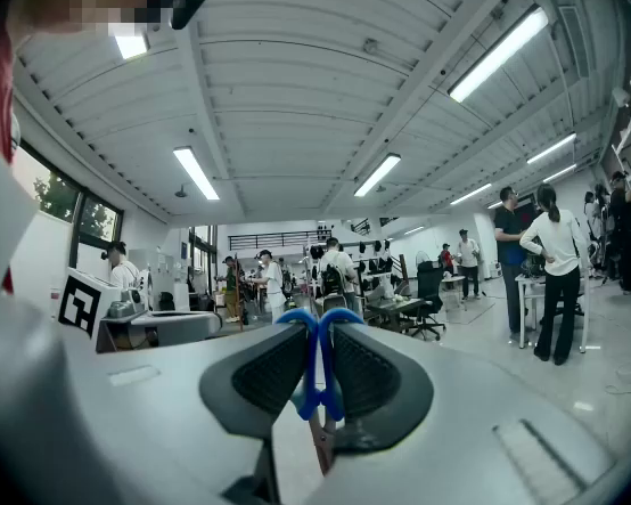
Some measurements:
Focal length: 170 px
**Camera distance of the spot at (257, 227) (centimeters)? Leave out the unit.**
459.7

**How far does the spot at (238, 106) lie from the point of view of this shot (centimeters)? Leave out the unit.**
125.6

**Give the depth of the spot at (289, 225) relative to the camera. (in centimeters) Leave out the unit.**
464.0

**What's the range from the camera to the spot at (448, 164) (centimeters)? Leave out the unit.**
238.5

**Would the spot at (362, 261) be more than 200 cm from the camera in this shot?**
Yes

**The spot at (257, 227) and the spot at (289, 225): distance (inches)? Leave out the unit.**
35.3

